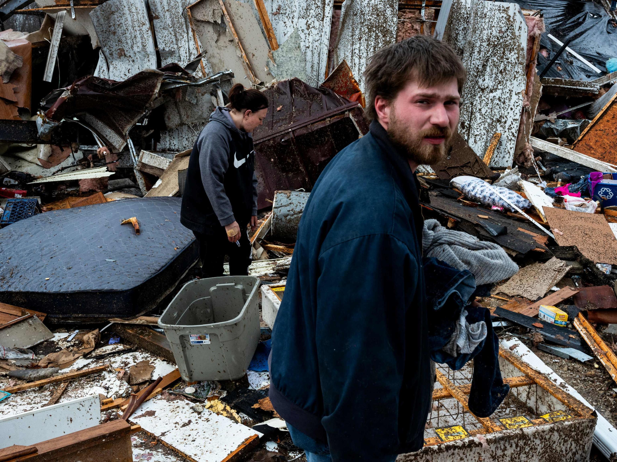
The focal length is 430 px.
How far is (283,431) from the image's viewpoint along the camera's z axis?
8.00 feet

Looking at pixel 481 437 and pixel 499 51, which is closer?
pixel 481 437

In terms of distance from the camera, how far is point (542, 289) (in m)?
4.21

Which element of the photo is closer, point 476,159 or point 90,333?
point 90,333

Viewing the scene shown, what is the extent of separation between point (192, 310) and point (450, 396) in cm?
185

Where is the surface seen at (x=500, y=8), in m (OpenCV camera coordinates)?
(3.23, -3.75, 7.28)

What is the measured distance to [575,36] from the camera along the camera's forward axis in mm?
10211

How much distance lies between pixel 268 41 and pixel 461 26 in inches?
131

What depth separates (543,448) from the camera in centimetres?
195

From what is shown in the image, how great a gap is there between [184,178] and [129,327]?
111 inches

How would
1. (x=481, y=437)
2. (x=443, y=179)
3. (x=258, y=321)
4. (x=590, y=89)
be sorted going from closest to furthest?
(x=481, y=437) < (x=258, y=321) < (x=443, y=179) < (x=590, y=89)

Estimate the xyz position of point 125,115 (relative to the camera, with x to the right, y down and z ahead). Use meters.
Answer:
(-2.68, -1.70, 6.35)

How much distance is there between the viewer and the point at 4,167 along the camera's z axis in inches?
269

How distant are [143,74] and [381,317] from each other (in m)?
5.91

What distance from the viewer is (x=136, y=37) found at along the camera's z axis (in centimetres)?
734

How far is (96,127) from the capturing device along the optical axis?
646 cm

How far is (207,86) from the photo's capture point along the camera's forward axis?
279 inches

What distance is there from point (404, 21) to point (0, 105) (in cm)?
669

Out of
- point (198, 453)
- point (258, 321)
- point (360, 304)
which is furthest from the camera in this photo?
point (258, 321)

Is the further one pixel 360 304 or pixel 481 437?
pixel 481 437

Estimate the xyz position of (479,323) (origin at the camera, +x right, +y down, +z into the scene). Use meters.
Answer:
(0.49, 0.27, 1.25)

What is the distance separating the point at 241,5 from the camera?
720cm

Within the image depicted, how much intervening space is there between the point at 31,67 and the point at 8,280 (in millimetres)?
5195
